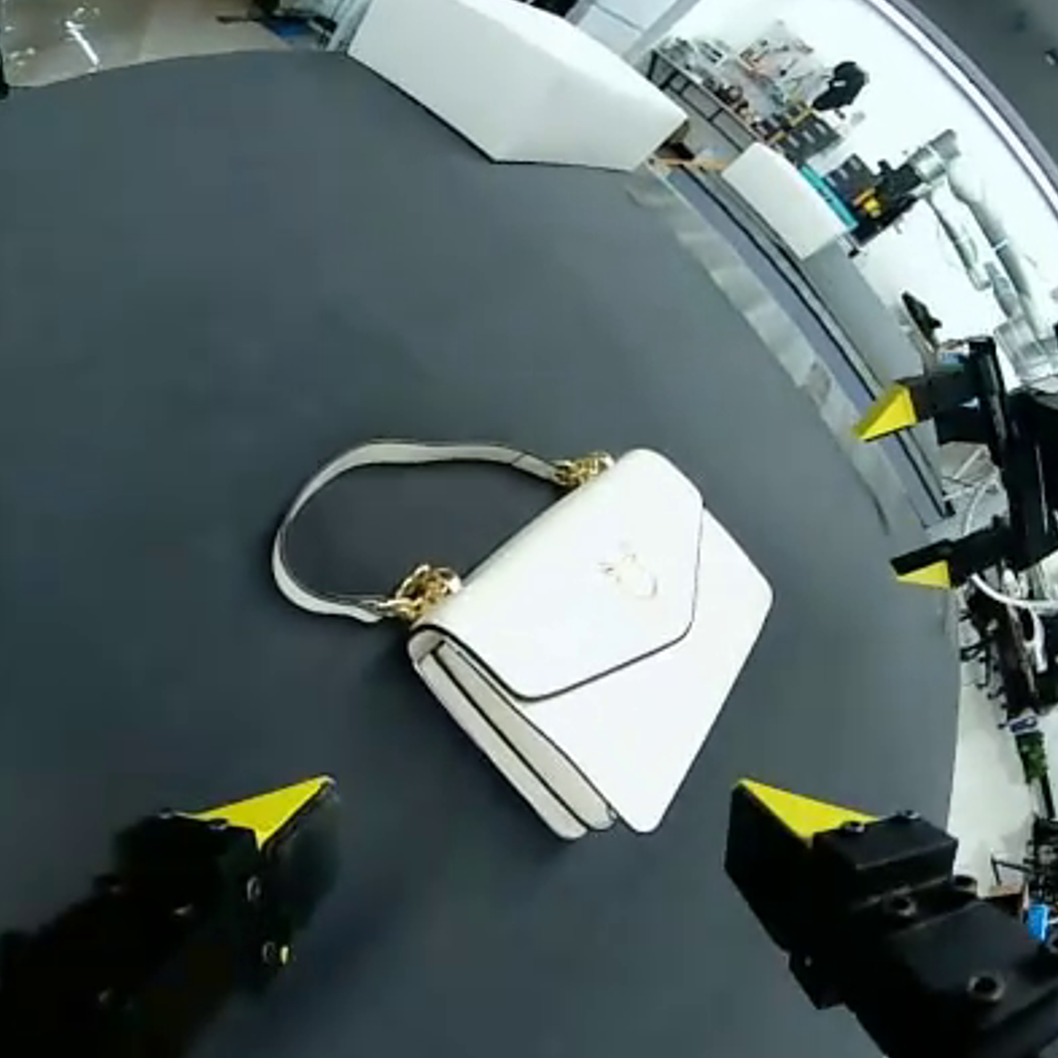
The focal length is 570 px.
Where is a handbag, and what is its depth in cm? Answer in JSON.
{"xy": [582, 655], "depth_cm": 25.5}
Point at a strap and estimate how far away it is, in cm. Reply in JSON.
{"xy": [386, 450], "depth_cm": 29.9}
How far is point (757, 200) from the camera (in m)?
1.173
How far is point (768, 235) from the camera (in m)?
1.138
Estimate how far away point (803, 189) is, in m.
1.102
